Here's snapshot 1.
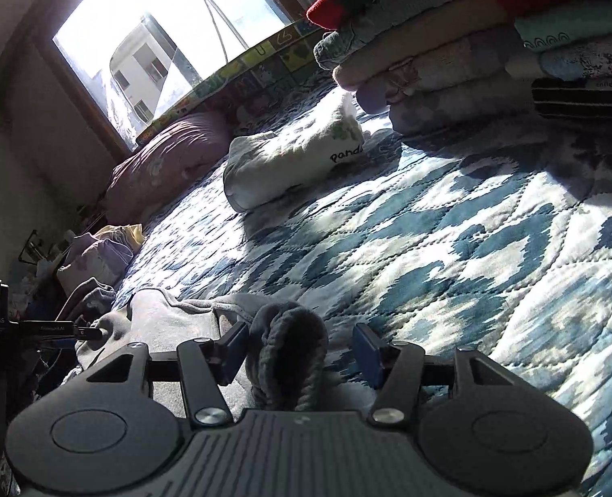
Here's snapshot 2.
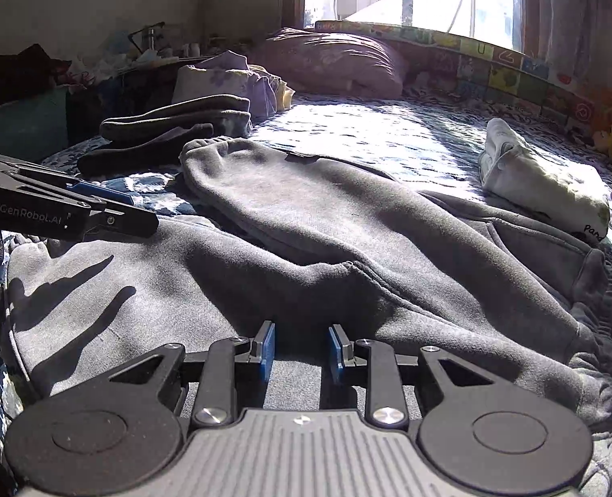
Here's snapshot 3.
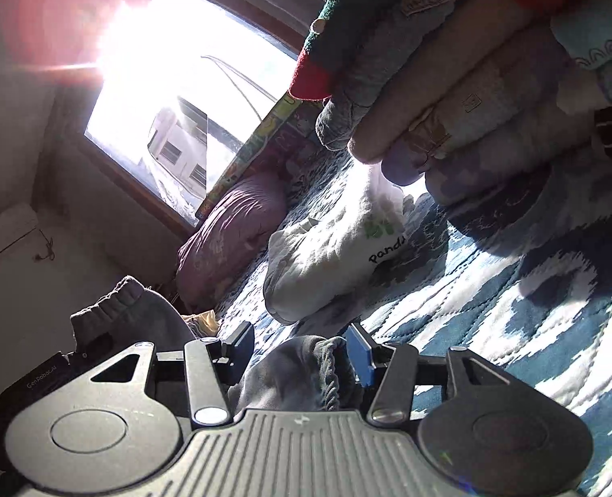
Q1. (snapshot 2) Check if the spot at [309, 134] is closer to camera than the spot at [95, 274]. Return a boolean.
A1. false

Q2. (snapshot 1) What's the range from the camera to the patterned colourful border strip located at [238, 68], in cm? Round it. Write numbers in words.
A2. one hundred forty-seven centimetres

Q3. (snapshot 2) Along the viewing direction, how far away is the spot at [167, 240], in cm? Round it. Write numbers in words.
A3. twenty centimetres

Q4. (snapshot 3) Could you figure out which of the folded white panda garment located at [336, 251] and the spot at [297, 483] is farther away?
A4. the folded white panda garment located at [336, 251]

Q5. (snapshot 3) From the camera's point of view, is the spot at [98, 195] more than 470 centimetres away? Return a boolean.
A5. false

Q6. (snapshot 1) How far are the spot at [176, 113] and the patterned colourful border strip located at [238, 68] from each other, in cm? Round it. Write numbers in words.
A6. forty-seven centimetres

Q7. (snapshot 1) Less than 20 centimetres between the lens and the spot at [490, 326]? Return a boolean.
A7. true

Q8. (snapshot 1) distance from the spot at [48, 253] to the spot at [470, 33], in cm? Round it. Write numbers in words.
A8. two hundred twenty-six centimetres

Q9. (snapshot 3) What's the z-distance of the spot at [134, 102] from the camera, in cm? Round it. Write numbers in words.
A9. one hundred sixty-eight centimetres

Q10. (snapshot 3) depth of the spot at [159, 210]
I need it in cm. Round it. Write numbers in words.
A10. one hundred ninety-eight centimetres

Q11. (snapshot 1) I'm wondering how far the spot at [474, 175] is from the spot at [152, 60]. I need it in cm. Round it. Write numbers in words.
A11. one hundred ninety-nine centimetres

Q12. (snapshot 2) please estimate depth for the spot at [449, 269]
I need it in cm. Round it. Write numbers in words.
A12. nineteen centimetres

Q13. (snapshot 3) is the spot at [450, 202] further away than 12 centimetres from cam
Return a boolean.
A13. true

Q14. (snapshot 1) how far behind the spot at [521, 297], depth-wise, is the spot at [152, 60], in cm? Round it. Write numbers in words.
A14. one hundred thirty-two centimetres

